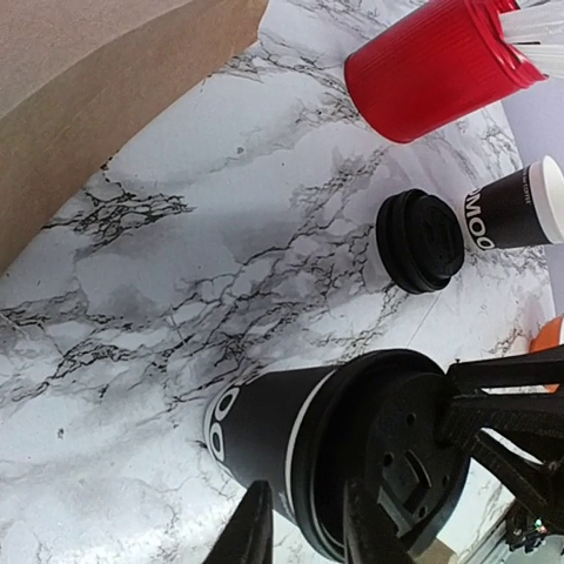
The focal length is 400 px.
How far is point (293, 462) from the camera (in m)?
0.119
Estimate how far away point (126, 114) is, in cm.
17.8
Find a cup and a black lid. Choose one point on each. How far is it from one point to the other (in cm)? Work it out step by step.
Cup: at (523, 210), depth ≈ 32.3 cm
Black lid: at (418, 232), depth ≈ 29.6 cm
Offset in the image plane ≈ 11.7 cm
Depth offset = 32.3 − 29.6 = 2.7 cm
Straight-line distance = √(offset in the image plane² + depth offset²) = √(11.7² + 2.7²) = 12.0 cm
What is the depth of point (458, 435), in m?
0.135
